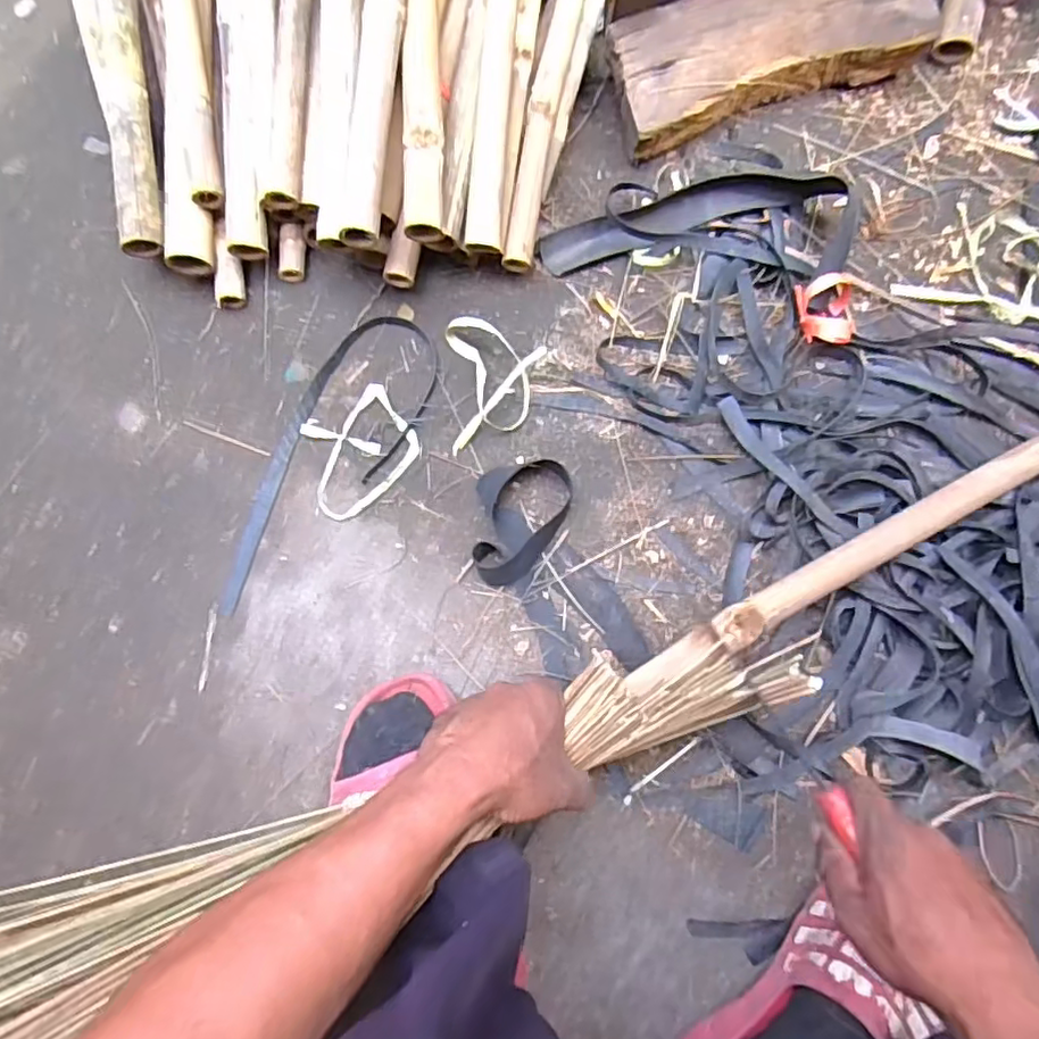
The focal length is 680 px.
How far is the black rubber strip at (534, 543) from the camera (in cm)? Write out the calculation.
Opposite edges: (514, 465), (514, 585)
Real size ≈ 10.5 cm
Apparent size = 585 − 465 = 120 px
Depth = focal length × real size / apparent size = 680 × 10.5 / 120 = 59.5 cm
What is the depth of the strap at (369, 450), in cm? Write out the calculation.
Opposite edges: (316, 494), (417, 434)
Real size ≈ 10.6 cm
Apparent size = √((417 − 316)² + (494 − 434)²) = 117 px
Depth = focal length × real size / apparent size = 680 × 10.6 / 117 = 61.6 cm
